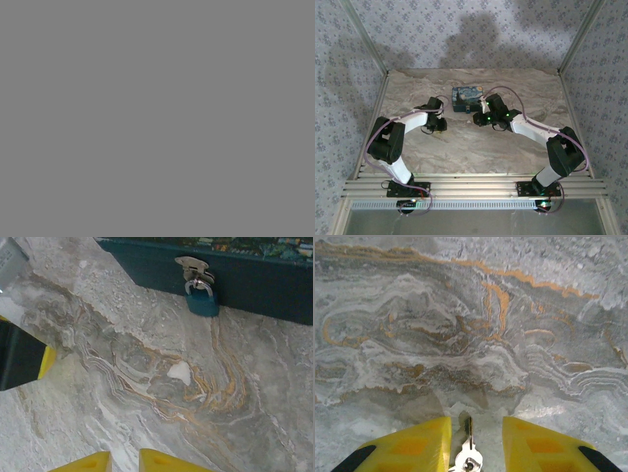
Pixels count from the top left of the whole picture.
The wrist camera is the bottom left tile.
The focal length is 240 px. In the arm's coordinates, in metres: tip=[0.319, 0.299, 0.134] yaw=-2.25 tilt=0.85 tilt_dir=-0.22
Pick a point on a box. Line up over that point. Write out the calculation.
Box: at (271, 279)
Where the gripper would land: (192, 451)
Error right in the picture: about 0.068 m
Error up in the picture: about 0.095 m
Picture right, in the arm's axes = (cos(yaw), sin(yaw)) = (cos(-2.25), sin(-2.25)) = (-0.628, -0.778)
Picture up, in the arm's axes = (-sin(yaw), cos(yaw)) = (0.778, -0.628)
Move = error right * picture right + error up * picture up = 0.068 * (-0.628, -0.778) + 0.095 * (0.778, -0.628) = (0.031, -0.113) m
Target = tip + move = (0.319, 0.299) + (0.031, -0.113) = (0.350, 0.186) m
Distance to move = sqrt(0.031^2 + (-0.113)^2) = 0.117 m
Lined up already (within 0.02 m)? 0.117 >= 0.02, so no
